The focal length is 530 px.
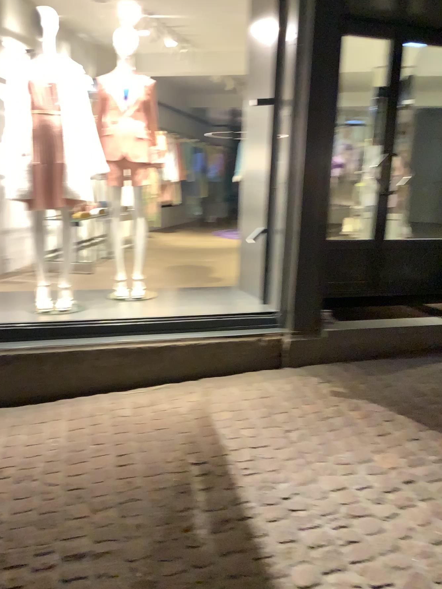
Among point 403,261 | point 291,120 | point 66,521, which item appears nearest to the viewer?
point 66,521

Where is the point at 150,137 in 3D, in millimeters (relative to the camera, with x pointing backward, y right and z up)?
(-3690, -497, 1105)

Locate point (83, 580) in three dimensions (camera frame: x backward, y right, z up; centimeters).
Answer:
(-178, -46, -96)

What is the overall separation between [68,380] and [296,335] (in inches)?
59.8

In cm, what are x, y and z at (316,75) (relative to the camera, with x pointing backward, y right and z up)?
(-329, 60, 138)

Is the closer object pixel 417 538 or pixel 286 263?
pixel 417 538

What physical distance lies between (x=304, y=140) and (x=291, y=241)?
26.3 inches

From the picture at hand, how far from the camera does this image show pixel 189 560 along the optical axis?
185 cm

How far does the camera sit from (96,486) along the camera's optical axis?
7.47 ft

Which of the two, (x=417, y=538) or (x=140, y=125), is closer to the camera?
(x=417, y=538)

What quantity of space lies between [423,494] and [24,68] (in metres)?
3.24

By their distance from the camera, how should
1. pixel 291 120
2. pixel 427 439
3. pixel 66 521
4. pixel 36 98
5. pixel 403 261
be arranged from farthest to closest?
pixel 403 261, pixel 291 120, pixel 36 98, pixel 427 439, pixel 66 521

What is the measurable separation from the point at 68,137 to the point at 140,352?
1.45 m

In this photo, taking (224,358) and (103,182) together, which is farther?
(103,182)

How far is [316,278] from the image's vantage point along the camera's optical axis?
361cm

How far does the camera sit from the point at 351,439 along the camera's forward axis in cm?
260

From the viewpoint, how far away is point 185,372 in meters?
3.40

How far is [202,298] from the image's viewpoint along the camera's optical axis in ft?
13.8

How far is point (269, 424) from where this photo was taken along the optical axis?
2.78 metres

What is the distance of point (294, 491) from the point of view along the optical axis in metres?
2.20

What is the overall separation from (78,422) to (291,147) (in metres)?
2.20

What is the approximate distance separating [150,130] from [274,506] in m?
2.66

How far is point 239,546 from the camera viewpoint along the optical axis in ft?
6.25
